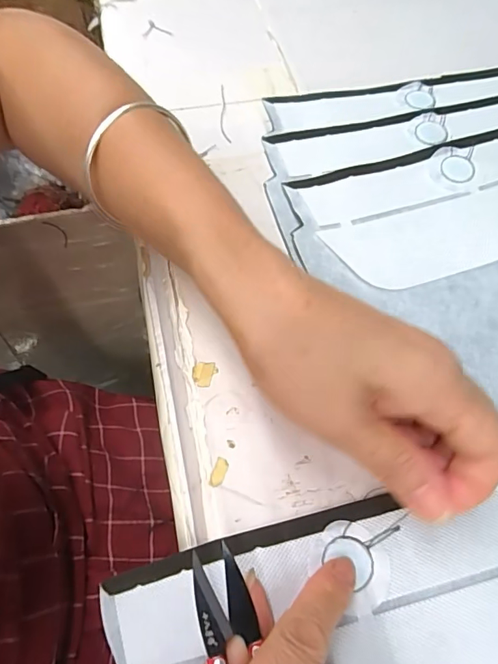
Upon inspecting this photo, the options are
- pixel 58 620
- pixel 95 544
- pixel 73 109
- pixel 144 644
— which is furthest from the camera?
pixel 95 544

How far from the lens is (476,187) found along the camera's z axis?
315 mm

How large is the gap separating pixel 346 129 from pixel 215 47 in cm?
17.8

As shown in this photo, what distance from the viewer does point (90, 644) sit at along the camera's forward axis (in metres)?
0.34

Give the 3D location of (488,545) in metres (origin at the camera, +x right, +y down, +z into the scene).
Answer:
(0.108, 0.098, 0.205)

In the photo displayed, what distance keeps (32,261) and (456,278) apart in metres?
0.36

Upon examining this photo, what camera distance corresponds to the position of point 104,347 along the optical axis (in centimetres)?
57.8

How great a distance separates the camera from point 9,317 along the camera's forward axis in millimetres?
495

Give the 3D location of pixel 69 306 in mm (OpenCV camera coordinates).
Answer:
(-193, -24, 502)

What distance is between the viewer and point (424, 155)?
0.33 m

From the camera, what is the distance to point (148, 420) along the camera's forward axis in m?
0.48

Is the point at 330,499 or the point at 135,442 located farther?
the point at 135,442

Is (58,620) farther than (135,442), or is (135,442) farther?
(135,442)

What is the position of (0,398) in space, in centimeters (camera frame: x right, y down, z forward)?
(-22.9, 6.3, 42.2)

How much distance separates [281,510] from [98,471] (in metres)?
0.26

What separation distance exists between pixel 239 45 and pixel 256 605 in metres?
0.46

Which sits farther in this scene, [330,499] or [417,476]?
[330,499]

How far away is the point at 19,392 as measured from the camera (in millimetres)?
443

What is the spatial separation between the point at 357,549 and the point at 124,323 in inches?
16.14

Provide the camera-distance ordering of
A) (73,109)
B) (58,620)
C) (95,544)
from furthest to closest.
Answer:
(95,544)
(58,620)
(73,109)

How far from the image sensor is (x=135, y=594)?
8.15 inches

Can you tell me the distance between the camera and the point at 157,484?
452 mm

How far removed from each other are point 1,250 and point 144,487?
253 mm
